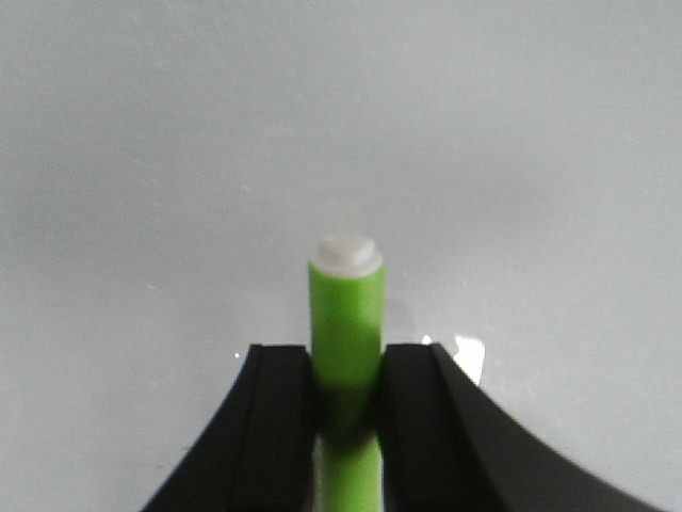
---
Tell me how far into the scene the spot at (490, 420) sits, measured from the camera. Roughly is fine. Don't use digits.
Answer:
eight centimetres
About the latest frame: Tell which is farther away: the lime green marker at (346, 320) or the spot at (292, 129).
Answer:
the spot at (292, 129)
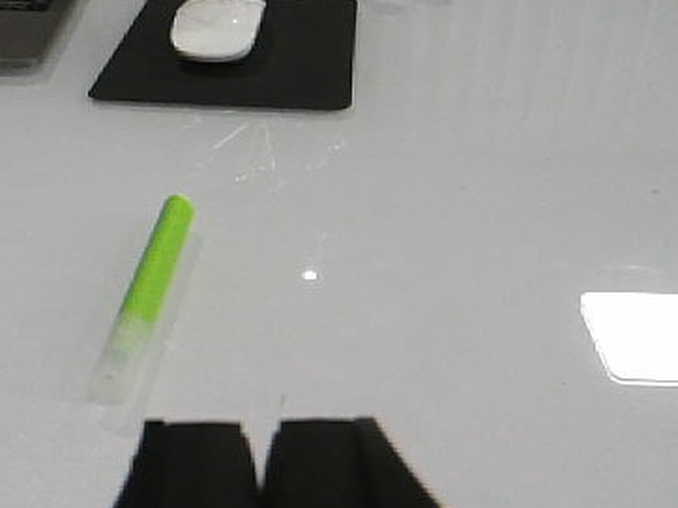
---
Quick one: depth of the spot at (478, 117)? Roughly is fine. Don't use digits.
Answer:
fifty-six centimetres
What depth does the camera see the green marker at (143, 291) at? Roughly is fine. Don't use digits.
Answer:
thirty-eight centimetres
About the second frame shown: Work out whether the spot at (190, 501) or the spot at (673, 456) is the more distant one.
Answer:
the spot at (673, 456)
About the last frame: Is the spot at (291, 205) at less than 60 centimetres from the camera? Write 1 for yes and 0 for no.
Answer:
1
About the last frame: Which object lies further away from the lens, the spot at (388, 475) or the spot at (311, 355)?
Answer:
the spot at (311, 355)
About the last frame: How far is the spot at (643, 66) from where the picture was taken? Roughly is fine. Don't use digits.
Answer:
sixty-four centimetres
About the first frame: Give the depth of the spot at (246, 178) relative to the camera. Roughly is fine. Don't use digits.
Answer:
fifteen centimetres
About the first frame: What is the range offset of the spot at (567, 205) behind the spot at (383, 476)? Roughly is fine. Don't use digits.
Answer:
six centimetres
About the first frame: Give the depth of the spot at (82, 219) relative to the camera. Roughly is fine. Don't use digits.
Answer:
fifteen centimetres
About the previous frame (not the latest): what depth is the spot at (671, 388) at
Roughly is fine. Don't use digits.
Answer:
sixteen centimetres
